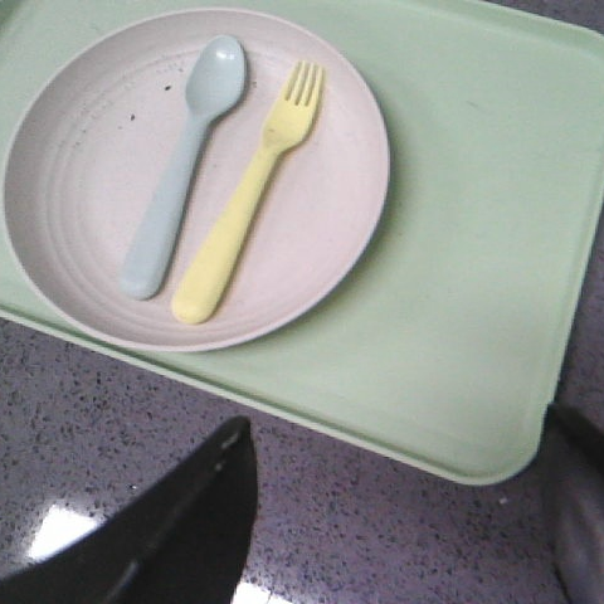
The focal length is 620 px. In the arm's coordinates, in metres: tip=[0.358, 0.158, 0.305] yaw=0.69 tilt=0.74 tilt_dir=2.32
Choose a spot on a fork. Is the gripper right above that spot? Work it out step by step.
Fork: at (290, 120)
Spot straight below the gripper: (432, 506)
Gap right in the image: about -0.071 m
Gap up in the image: about 0.204 m
Image right, in the arm's axes = (cos(yaw), sin(yaw)) = (cos(0.69), sin(0.69)) = (0.771, 0.637)
Image up, in the arm's axes = (-sin(yaw), cos(yaw)) = (-0.637, 0.771)
Move = gap right * image right + gap up * image up = -0.071 * (0.771, 0.637) + 0.204 * (-0.637, 0.771) = (-0.185, 0.112) m
New position = tip + move = (0.358, 0.158) + (-0.185, 0.112) = (0.173, 0.270) m
Distance to move = sqrt((-0.185)^2 + 0.112^2) = 0.216 m
Lined up (within 0.02 m)? 0.216 >= 0.02, so no
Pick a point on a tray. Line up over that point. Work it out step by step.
Tray: at (427, 364)
Spot straight below the gripper: (432, 506)
Gap right in the image: about 0.000 m
Gap up in the image: about 0.066 m
Image right, in the arm's axes = (cos(yaw), sin(yaw)) = (cos(0.69), sin(0.69)) = (0.771, 0.637)
Image up, in the arm's axes = (-sin(yaw), cos(yaw)) = (-0.637, 0.771)
Move = gap right * image right + gap up * image up = 0.000 * (0.771, 0.637) + 0.066 * (-0.637, 0.771) = (-0.042, 0.051) m
New position = tip + move = (0.358, 0.158) + (-0.042, 0.051) = (0.316, 0.209) m
Distance to move = sqrt((-0.042)^2 + 0.051^2) = 0.066 m
Already lined up (within 0.02 m)? 0.066 >= 0.02, so no
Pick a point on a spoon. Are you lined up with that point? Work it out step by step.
Spoon: at (217, 81)
Spot straight below the gripper: (432, 506)
Gap right in the image: about -0.111 m
Gap up in the image: about 0.227 m
Image right, in the arm's axes = (cos(yaw), sin(yaw)) = (cos(0.69), sin(0.69)) = (0.771, 0.637)
Image up, in the arm's axes = (-sin(yaw), cos(yaw)) = (-0.637, 0.771)
Move = gap right * image right + gap up * image up = -0.111 * (0.771, 0.637) + 0.227 * (-0.637, 0.771) = (-0.230, 0.104) m
New position = tip + move = (0.358, 0.158) + (-0.230, 0.104) = (0.128, 0.262) m
Distance to move = sqrt((-0.230)^2 + 0.104^2) = 0.252 m
Lined up (within 0.02 m)? 0.252 >= 0.02, so no
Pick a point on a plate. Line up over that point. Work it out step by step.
Plate: at (93, 141)
Spot straight below the gripper: (432, 506)
Gap right in the image: about -0.180 m
Gap up in the image: about 0.194 m
Image right, in the arm's axes = (cos(yaw), sin(yaw)) = (cos(0.69), sin(0.69)) = (0.771, 0.637)
Image up, in the arm's axes = (-sin(yaw), cos(yaw)) = (-0.637, 0.771)
Move = gap right * image right + gap up * image up = -0.180 * (0.771, 0.637) + 0.194 * (-0.637, 0.771) = (-0.262, 0.035) m
New position = tip + move = (0.358, 0.158) + (-0.262, 0.035) = (0.096, 0.193) m
Distance to move = sqrt((-0.262)^2 + 0.035^2) = 0.264 m
Already lined up (within 0.02 m)? 0.264 >= 0.02, so no
